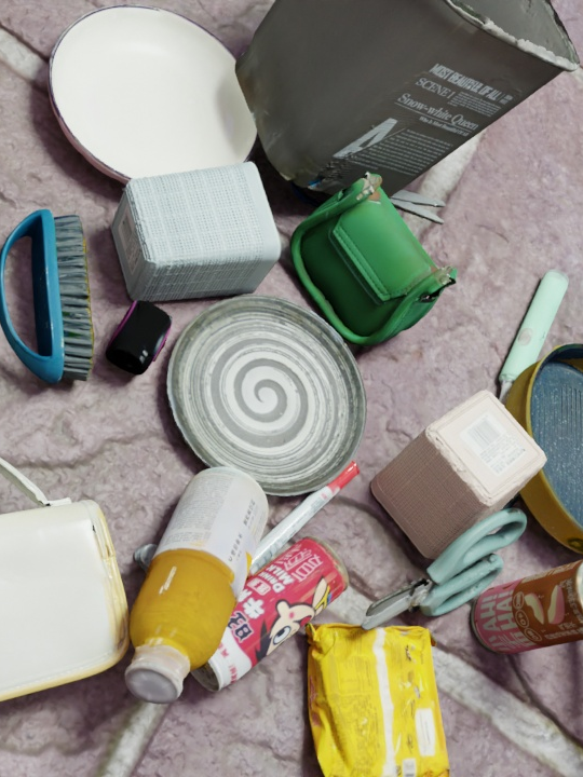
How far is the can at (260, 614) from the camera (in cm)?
74.6
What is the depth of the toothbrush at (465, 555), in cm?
86.0
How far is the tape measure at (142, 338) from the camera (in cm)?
78.4
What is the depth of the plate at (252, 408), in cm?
83.1
